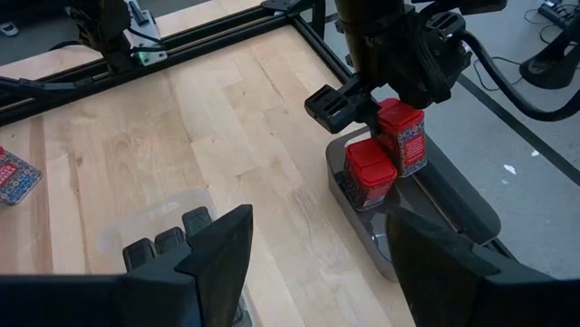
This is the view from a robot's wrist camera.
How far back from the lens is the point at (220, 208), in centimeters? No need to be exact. 44 centimeters
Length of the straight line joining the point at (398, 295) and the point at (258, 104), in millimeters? 382 millimeters
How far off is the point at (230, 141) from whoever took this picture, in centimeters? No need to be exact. 50 centimeters
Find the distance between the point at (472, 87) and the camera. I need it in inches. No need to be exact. 65 inches
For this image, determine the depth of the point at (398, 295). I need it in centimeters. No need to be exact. 37 centimeters
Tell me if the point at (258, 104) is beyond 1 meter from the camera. No
